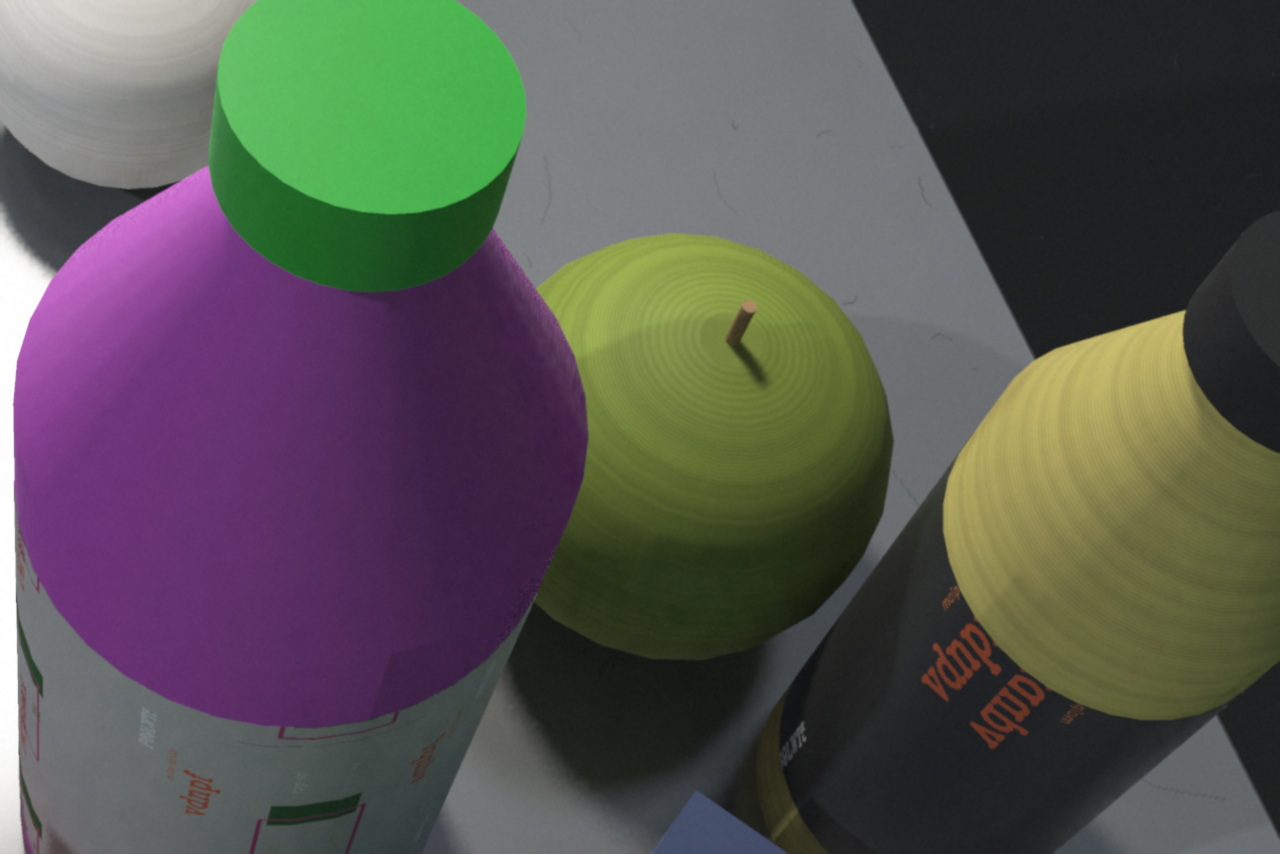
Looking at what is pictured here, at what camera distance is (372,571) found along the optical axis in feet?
0.758

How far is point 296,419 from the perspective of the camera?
8.64 inches

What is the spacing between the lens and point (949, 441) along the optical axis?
440mm

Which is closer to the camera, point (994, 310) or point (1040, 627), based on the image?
point (1040, 627)

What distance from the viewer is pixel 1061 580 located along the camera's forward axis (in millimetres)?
285

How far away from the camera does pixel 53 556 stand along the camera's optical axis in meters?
0.241

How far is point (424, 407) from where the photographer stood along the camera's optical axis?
0.733ft

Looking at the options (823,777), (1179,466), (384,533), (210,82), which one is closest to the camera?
(384,533)

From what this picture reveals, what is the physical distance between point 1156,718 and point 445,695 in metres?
0.106

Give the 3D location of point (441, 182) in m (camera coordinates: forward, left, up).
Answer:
(0.200, 0.019, 0.023)

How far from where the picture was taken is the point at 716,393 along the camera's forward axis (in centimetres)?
34.6

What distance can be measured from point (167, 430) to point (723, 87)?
0.893ft

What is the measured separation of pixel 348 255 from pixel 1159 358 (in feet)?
0.399

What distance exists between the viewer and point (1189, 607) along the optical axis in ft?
0.919

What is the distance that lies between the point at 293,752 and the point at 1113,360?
120 millimetres

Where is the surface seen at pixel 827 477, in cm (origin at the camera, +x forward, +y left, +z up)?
(35.1, -3.1, -0.8)

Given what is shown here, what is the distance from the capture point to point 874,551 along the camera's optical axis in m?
0.421

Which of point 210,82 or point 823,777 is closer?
point 823,777

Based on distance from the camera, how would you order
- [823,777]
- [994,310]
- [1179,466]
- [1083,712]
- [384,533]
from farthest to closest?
[994,310]
[823,777]
[1083,712]
[1179,466]
[384,533]

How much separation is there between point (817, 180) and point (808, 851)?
16.1 cm

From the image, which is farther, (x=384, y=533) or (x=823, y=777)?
(x=823, y=777)

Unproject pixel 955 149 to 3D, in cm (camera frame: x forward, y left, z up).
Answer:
(165.7, -24.9, 21.9)
